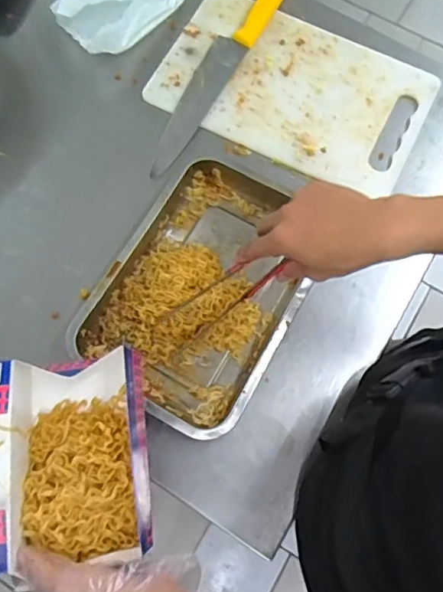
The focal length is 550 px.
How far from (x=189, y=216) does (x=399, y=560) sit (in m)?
0.47

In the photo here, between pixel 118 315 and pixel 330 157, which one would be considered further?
pixel 330 157

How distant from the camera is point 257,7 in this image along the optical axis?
0.79 metres

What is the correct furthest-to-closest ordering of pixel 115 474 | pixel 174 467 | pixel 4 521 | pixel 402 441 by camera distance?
1. pixel 174 467
2. pixel 115 474
3. pixel 4 521
4. pixel 402 441

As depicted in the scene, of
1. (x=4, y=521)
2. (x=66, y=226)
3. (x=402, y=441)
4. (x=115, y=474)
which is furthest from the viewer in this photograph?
(x=66, y=226)

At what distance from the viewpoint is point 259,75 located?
781mm

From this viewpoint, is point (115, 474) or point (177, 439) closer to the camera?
point (115, 474)

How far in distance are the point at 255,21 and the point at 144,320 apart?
0.48 m

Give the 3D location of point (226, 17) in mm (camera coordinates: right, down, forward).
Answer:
(8, -419, 813)

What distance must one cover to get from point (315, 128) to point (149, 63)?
0.27 meters

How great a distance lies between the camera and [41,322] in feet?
2.22

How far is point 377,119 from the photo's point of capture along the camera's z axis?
2.481 feet

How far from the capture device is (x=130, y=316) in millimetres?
664

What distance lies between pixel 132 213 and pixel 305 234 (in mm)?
317

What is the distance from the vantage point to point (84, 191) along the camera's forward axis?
73.1 cm

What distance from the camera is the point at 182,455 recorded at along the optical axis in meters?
0.62

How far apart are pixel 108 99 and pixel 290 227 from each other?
1.387ft

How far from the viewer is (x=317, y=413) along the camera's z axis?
2.127 feet

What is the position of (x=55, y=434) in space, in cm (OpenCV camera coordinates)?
(-15.6, 13.0, 52.1)

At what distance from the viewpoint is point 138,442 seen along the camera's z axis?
1.697 feet

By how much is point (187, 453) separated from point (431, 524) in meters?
0.33

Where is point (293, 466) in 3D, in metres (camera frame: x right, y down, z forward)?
(0.081, 0.190, 0.624)

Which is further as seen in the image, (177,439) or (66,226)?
(66,226)
